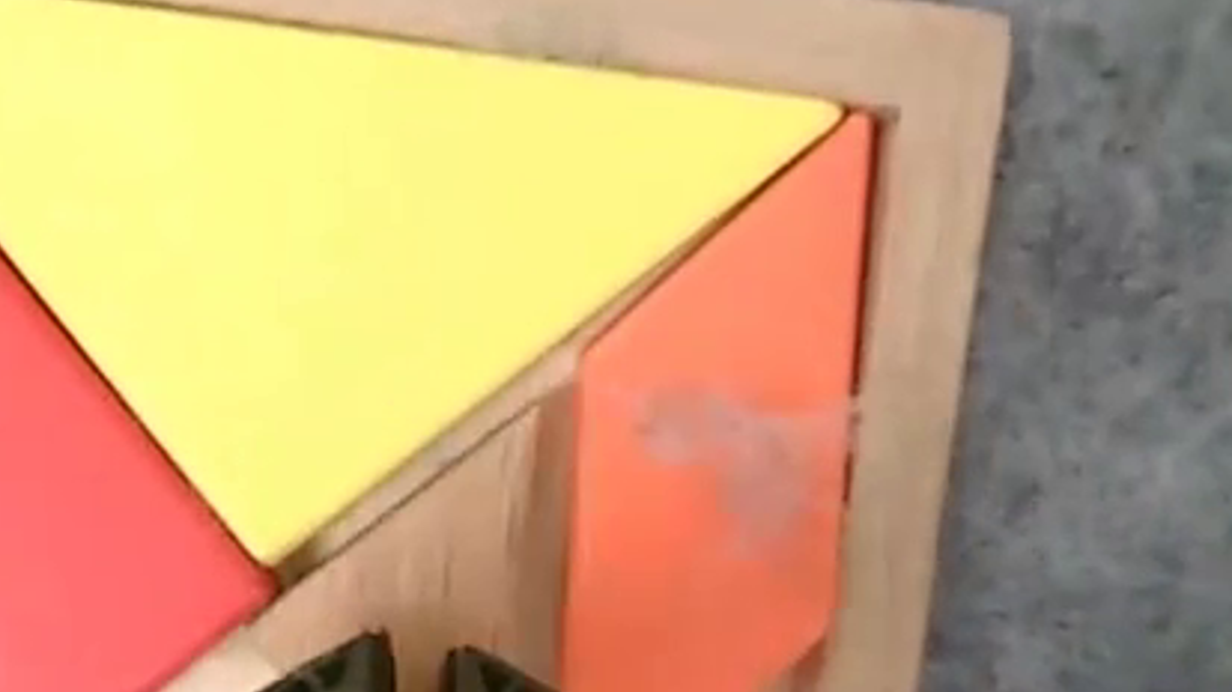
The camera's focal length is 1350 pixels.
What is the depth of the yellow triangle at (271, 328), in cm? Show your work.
True size ≈ 4.8 cm
Edge pixels: (242, 543), (313, 32)
Size in pixels = sqrt((313 - 242)^2 + (543 - 32)^2) = 516 px
Depth = focal length * true size / size in pixels = 1350 * 4.8 / 516 = 12.6 cm
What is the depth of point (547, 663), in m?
0.133
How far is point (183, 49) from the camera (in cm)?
12.4
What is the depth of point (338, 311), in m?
0.126
